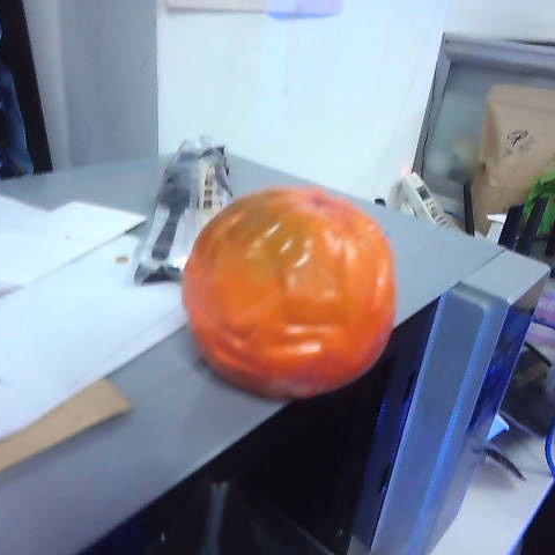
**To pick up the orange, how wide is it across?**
Approx. 7.4 cm.

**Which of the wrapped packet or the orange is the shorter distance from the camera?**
The orange.

